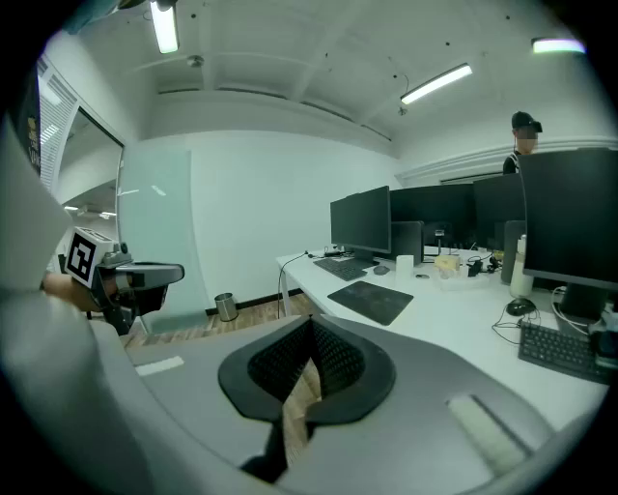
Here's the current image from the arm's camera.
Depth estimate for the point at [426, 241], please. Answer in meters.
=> approximately 0.789 m
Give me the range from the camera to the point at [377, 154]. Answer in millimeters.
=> approximately 2869 mm
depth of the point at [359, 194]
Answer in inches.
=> approximately 30.6 in
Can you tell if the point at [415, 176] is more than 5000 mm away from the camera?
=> no
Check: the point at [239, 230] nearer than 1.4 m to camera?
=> no
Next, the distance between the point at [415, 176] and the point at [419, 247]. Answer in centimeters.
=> approximately 331.6 cm
